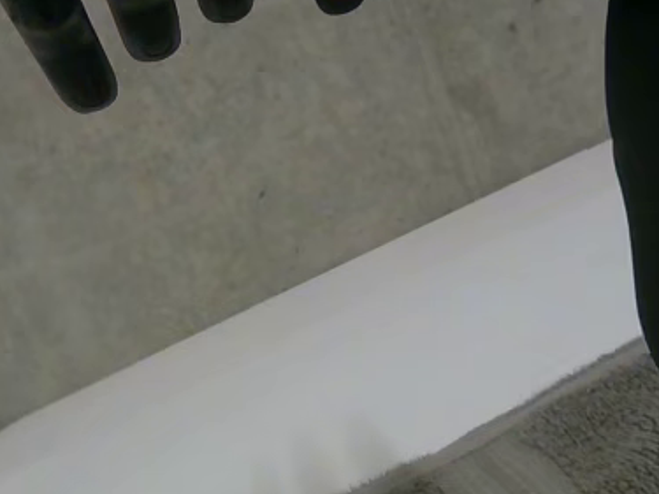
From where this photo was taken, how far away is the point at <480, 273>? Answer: About 53.5 cm from the camera.
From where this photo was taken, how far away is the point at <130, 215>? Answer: About 67.8 cm from the camera.
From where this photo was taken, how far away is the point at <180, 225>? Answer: About 68.7 cm from the camera.
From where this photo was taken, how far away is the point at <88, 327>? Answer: About 68.7 cm from the camera.
